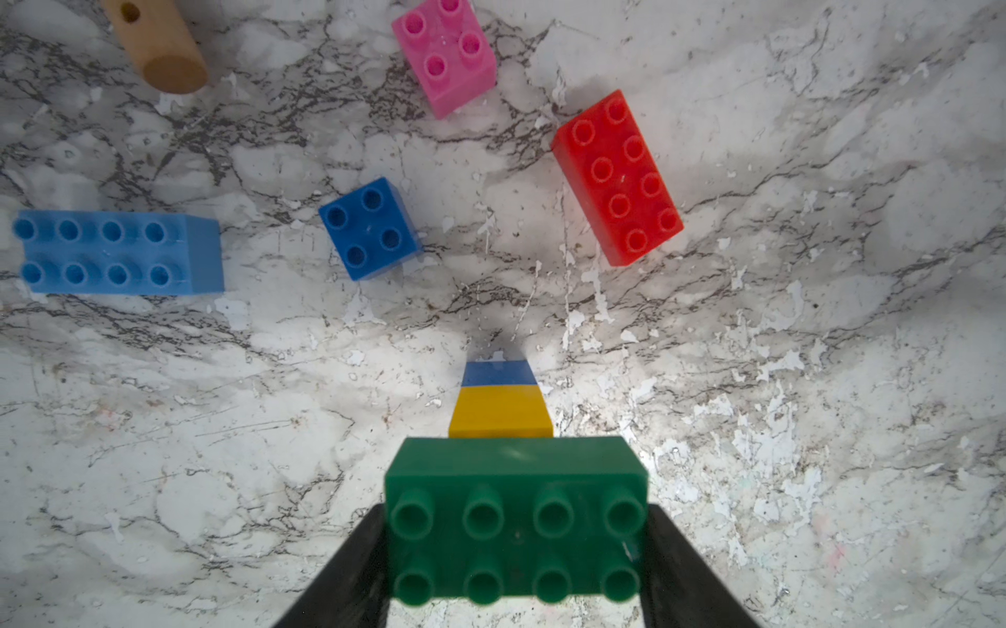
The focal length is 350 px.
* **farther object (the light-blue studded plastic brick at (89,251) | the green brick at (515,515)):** the light-blue studded plastic brick
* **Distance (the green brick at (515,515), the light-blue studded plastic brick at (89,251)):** 20 cm
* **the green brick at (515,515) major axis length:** 6 cm
